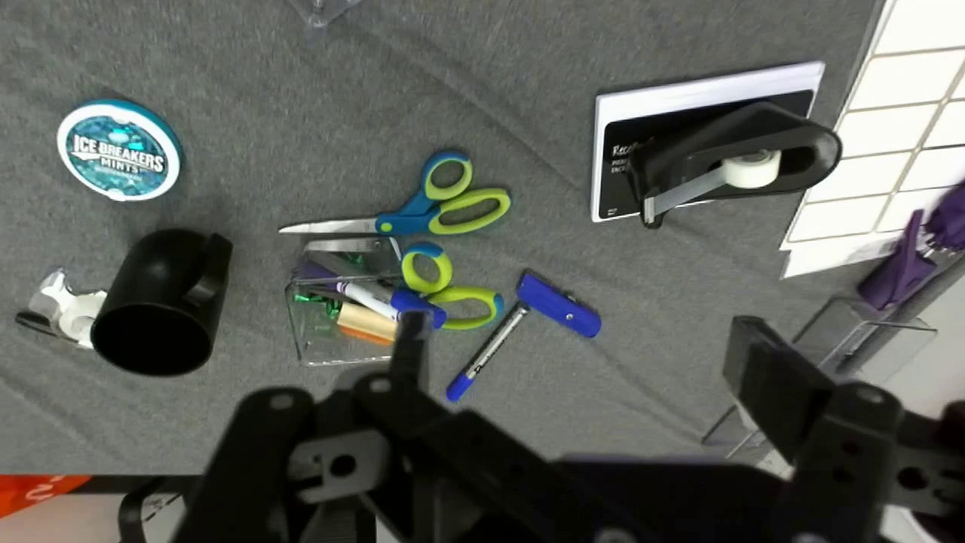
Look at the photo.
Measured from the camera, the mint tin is 16 inches away.
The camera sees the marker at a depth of 25 inches.
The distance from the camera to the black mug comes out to 17 inches.
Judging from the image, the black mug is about 5 inches long.
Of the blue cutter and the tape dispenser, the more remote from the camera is the blue cutter.
